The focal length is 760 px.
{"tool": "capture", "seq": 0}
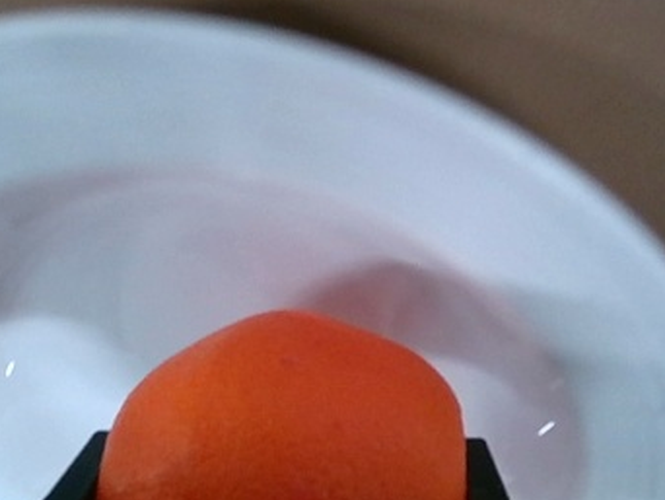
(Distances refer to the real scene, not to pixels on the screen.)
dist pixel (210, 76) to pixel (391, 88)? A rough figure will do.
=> 28mm.
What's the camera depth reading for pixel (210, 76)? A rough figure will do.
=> 116mm.
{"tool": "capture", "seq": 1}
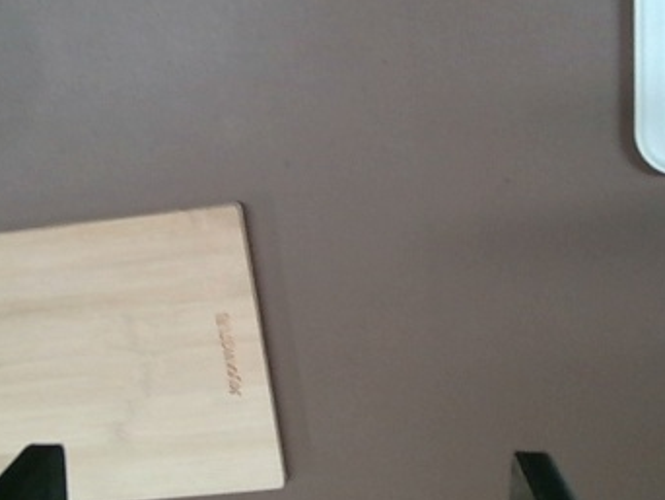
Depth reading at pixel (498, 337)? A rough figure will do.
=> 600mm.
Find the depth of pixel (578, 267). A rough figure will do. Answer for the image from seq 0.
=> 131mm.
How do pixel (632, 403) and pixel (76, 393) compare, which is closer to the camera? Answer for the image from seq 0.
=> Pixel (632, 403).
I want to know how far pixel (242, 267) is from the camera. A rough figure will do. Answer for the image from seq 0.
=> 156mm.
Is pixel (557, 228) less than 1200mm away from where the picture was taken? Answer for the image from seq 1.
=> Yes.
